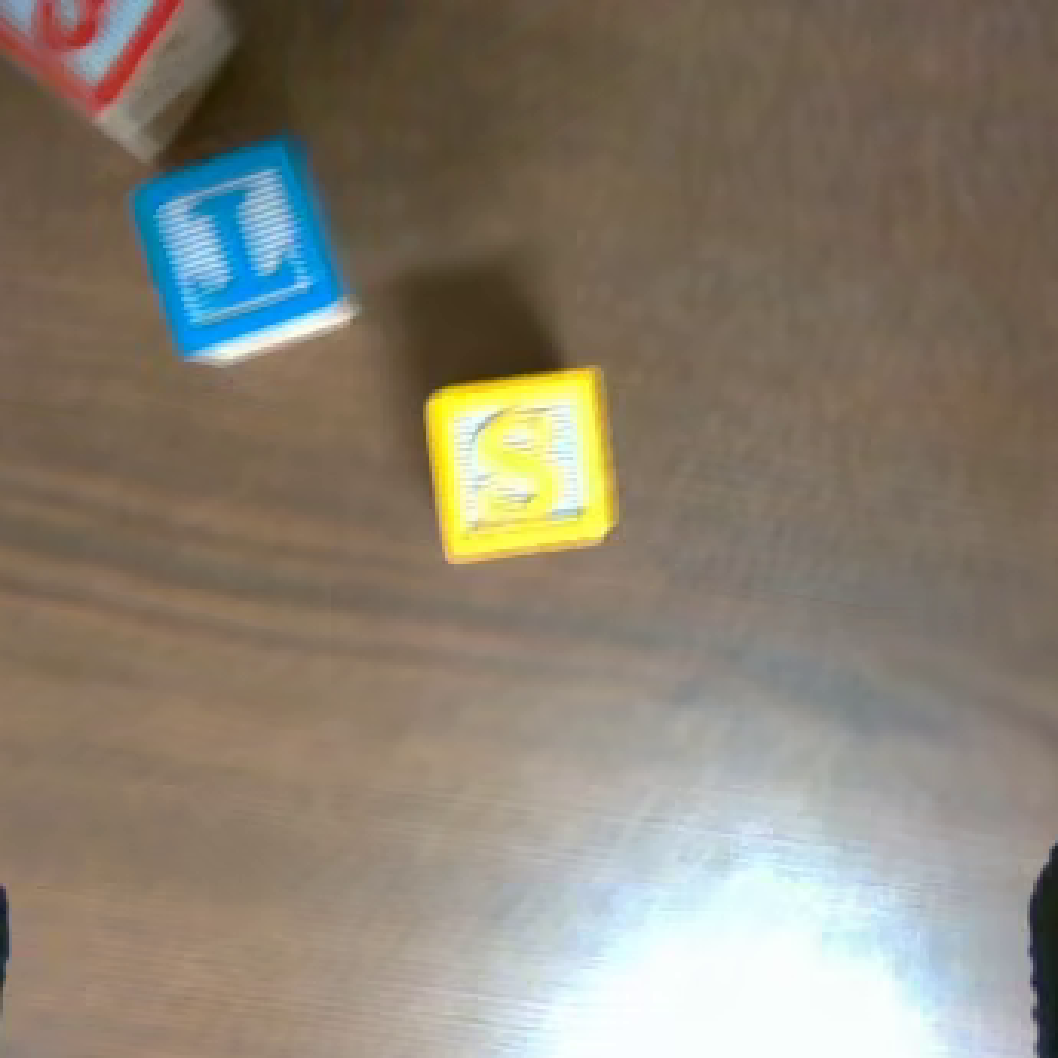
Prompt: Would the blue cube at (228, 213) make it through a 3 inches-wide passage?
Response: Yes.

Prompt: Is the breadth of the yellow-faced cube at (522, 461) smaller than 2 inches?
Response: Yes.

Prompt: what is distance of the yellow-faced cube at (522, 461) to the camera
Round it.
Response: The yellow-faced cube at (522, 461) lies at roughly 7 inches from the camera.

